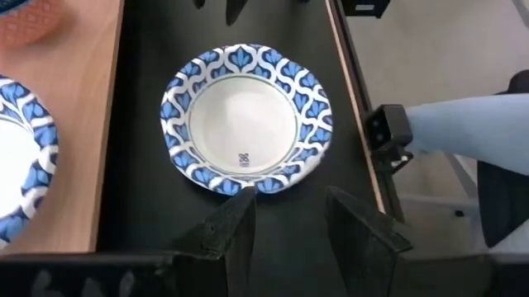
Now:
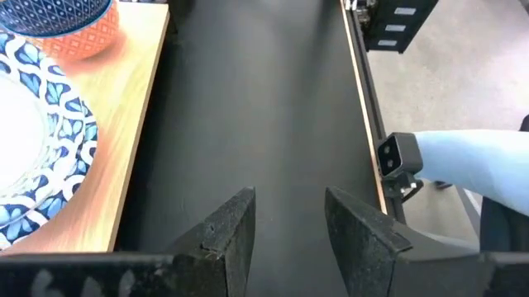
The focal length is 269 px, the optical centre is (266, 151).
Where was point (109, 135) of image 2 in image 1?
[72, 134]
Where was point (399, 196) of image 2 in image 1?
[390, 170]
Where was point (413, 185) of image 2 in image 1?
[404, 158]
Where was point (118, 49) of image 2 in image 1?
[68, 29]
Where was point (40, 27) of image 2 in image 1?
out of view
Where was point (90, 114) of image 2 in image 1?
[46, 113]
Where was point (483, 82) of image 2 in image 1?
[457, 42]
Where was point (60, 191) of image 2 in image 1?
[19, 206]
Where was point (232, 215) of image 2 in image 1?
on the gripper
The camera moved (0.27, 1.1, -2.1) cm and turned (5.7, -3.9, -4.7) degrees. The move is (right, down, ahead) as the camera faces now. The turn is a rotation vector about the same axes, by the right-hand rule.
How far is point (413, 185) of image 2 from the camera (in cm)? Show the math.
In image 1: (404, 158)
Lens distortion: small
Without the rotation = (404, 158) rotated by (-5.7, 3.9, 4.7) degrees = (427, 198)
Parallax in x = 427 − 413 = 14 px
Pixels from centre = 427 − 266 = 161 px
Depth = (focal length × move right − pixels from centre × move ahead) / parallax = (269 × 0.27 − 161 × (-2.1)) / 14 = (72.63 − (-338.1)) / 14 = 410.73 / 14 = 29.3 cm
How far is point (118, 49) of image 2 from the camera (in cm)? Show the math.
In image 1: (68, 29)
Lens distortion: small
Without the rotation = (68, 29) rotated by (-5.7, 3.9, 4.7) degrees = (111, 51)
Parallax in x = 111 − 118 = -7 px, too small to triangulate
Depth by eye ≈ 34.8 cm
